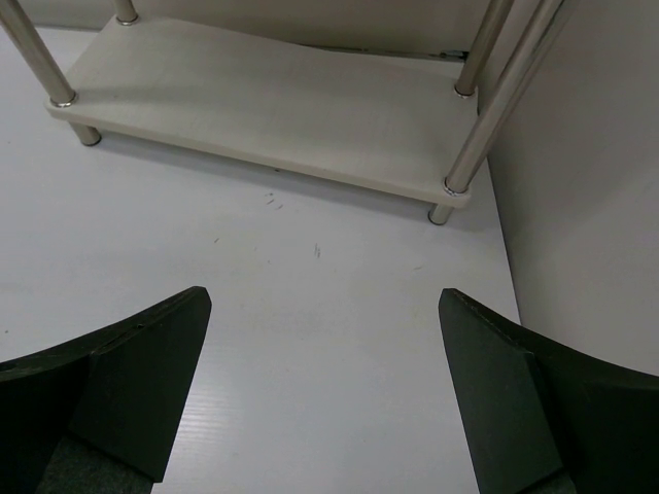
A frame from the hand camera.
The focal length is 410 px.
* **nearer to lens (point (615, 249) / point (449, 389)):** Point (615, 249)
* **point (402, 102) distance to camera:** 51 centimetres
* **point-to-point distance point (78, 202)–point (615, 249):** 58 centimetres
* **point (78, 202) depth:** 48 centimetres
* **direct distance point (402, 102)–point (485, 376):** 46 centimetres
